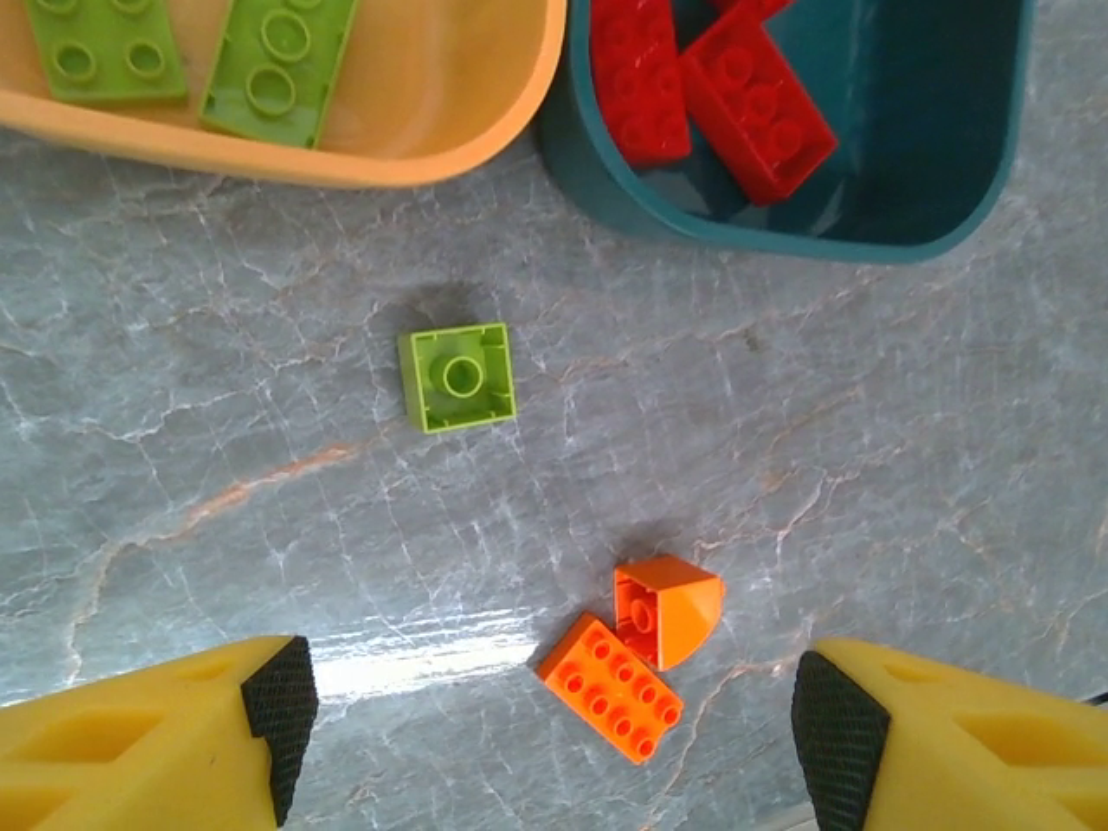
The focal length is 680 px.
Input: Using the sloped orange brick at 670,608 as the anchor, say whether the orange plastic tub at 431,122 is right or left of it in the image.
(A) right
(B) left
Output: B
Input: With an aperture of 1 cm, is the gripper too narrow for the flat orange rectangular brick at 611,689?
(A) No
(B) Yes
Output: B
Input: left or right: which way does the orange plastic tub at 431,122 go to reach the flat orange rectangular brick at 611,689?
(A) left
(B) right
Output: B
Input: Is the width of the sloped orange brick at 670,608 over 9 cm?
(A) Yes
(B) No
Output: B
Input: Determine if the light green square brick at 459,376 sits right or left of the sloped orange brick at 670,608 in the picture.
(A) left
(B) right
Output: A
